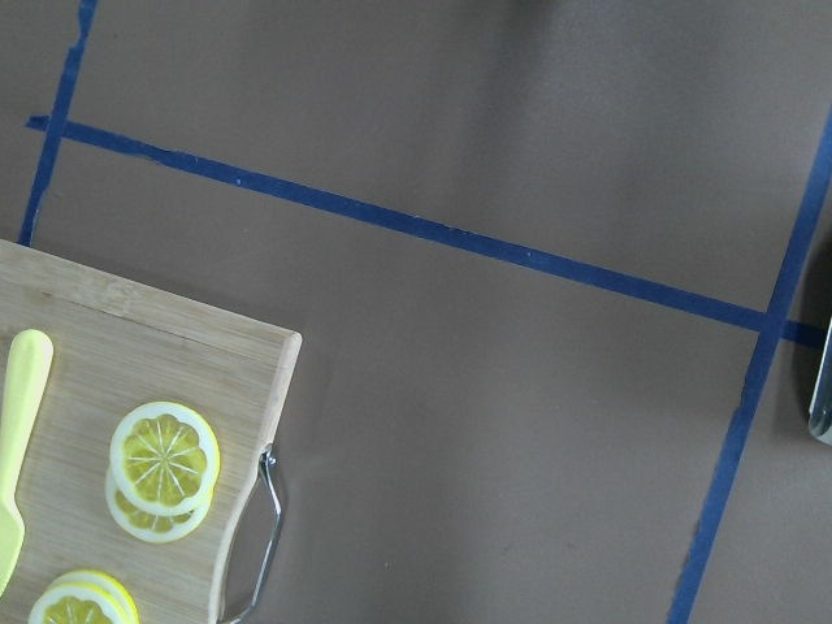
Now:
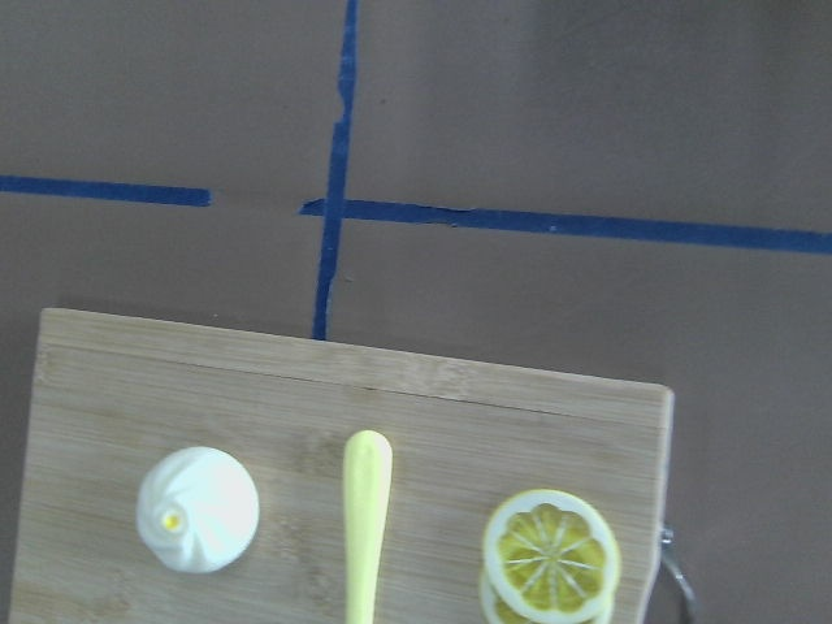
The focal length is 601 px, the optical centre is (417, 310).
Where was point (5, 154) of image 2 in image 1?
out of view
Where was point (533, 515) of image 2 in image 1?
[157, 422]
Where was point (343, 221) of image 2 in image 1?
[63, 140]
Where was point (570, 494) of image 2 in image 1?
[190, 409]
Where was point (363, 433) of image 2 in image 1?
[29, 331]
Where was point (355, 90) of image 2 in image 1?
[92, 21]
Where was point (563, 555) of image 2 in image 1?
[174, 459]
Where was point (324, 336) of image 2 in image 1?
[28, 241]
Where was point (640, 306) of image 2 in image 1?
[295, 262]
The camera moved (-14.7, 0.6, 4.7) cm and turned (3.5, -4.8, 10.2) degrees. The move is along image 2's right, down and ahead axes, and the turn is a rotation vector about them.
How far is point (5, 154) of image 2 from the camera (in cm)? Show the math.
Same point in image 1: out of view, so can't triangulate
Estimated depth ≈ 36.1 cm
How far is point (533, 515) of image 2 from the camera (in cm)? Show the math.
Same point in image 1: (157, 422)
Lens distortion: small
Without the rotation = (157, 422) rotated by (-3.5, 4.8, -10.2) degrees = (238, 496)
Shift in x = 238 - 533 = -295 px
Pixels from centre = 238 - 417 = -179 px
Depth = (focal length × move right - pixels from centre × move ahead) / shift = (601 × (-14.7) - (-179) × 4.7) / (-295) = (-8834.7 - (-841.3)) / (-295) = -7993.4 / (-295) = 27.1 cm
